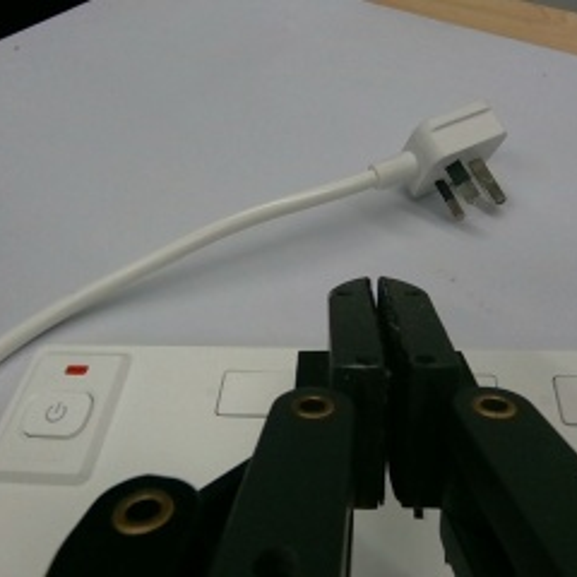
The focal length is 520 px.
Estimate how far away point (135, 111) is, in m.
0.289
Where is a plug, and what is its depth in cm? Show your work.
Position in the image: (450, 145)
Endpoints: (441, 117), (471, 203)
Span in the image = sqrt((471 - 441)**2 + (203 - 117)**2) = 91 px
Real span ~ 3.4 cm
Depth = focal length * real span / span in the image = 520 * 3.4 / 91 = 19.4 cm
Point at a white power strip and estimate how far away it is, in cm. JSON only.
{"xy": [121, 412], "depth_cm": 14.1}
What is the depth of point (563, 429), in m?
0.126
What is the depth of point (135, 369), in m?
0.149
